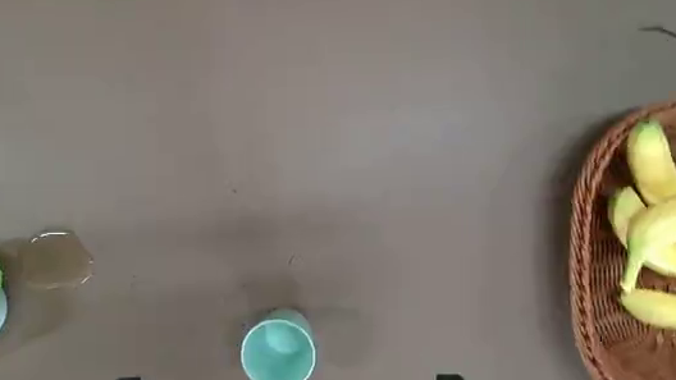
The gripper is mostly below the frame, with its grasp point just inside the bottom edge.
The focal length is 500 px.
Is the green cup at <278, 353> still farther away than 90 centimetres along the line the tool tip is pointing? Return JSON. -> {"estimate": false}
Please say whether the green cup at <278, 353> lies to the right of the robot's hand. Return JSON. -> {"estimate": false}
